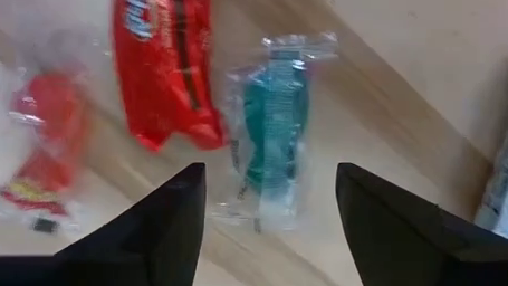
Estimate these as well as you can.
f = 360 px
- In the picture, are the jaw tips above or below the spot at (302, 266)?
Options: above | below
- above
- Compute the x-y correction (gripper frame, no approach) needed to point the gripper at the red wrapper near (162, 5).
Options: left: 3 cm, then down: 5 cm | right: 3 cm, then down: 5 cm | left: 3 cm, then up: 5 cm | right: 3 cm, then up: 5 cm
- left: 3 cm, then up: 5 cm
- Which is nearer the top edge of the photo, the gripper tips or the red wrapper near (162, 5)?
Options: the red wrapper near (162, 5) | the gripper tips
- the red wrapper near (162, 5)
